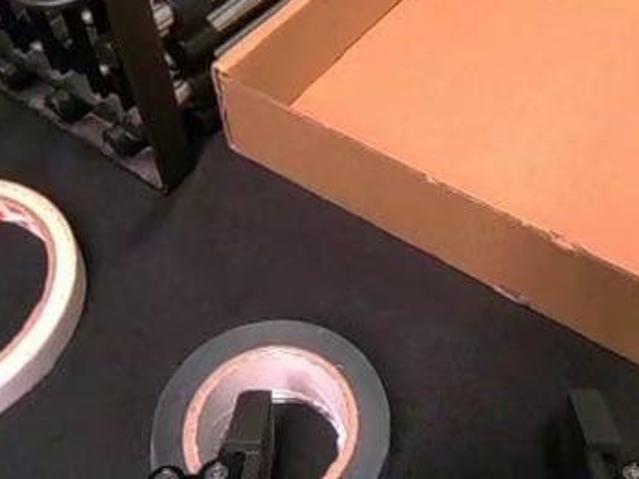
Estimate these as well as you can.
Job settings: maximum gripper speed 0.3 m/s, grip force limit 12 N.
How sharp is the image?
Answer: The image is somewhat soft and low in resolution, but the main shapes are still clear.
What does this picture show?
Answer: A robot gripper is over a dark surface with two rolls of tape, an open cardboard box and part of a rack of dark and metallic parts.
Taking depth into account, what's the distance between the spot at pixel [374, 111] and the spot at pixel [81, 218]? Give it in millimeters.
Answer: about 115 mm
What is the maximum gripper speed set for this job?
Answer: The maximum gripper speed is set to 0.3 m/s.
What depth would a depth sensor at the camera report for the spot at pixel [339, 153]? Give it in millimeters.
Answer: about 232 mm
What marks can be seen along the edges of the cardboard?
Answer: Small scuffs and torn spots
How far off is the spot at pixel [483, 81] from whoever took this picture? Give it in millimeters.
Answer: about 290 mm
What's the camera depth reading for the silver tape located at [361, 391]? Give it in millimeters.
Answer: about 200 mm
